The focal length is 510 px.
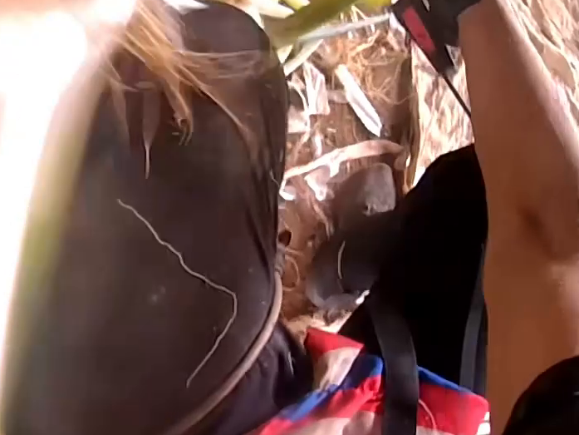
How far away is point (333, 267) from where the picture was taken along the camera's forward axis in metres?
0.83

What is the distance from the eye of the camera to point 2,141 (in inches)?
8.18

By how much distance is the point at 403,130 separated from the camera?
90.0 cm

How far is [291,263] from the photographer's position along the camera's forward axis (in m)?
0.82

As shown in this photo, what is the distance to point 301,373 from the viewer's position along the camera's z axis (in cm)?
39.6
